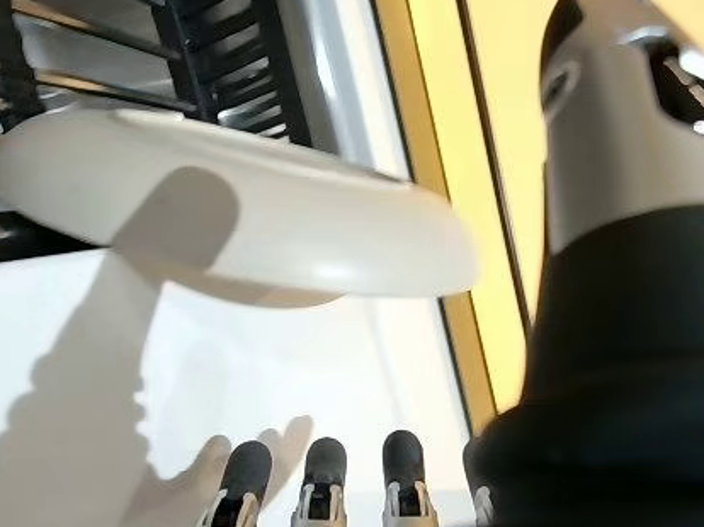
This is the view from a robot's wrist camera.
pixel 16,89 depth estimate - 22.9 cm
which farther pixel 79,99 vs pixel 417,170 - Pixel 417,170
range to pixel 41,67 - 25.1 cm
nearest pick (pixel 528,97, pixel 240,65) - Pixel 240,65
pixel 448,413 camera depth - 35.2 cm
